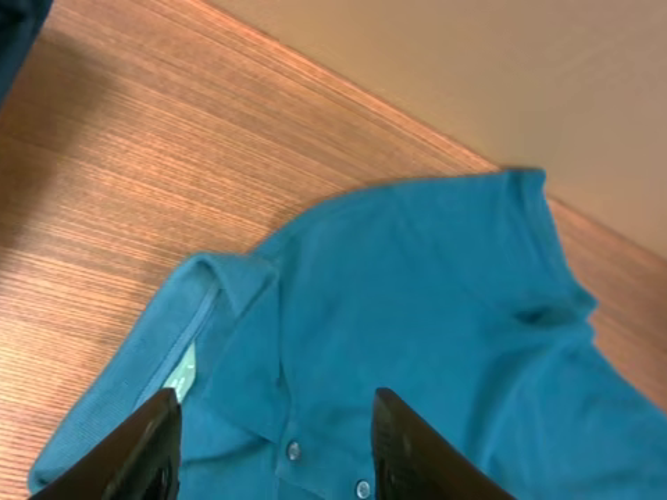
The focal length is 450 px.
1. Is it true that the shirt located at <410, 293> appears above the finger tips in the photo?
Yes
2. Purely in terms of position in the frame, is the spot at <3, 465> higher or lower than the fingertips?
Lower
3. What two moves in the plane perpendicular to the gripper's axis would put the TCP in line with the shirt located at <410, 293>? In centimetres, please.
10.8 right, then 12.3 down
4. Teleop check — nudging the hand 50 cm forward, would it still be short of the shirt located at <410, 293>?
No
